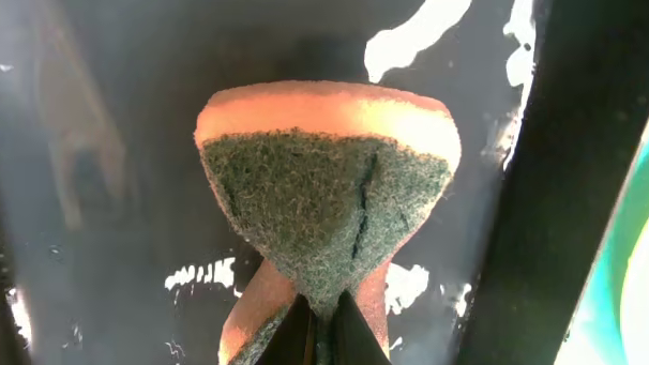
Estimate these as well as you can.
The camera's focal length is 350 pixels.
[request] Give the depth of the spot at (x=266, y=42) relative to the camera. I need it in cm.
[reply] 10.2 centimetres.
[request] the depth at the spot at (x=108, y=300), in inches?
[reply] 5.1 inches.
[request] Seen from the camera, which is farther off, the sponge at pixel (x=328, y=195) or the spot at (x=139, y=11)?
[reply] The spot at (x=139, y=11).
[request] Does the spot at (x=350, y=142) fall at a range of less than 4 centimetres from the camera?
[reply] No.
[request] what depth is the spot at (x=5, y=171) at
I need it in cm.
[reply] 11.4 centimetres.
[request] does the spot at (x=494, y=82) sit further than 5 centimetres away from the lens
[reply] Yes.
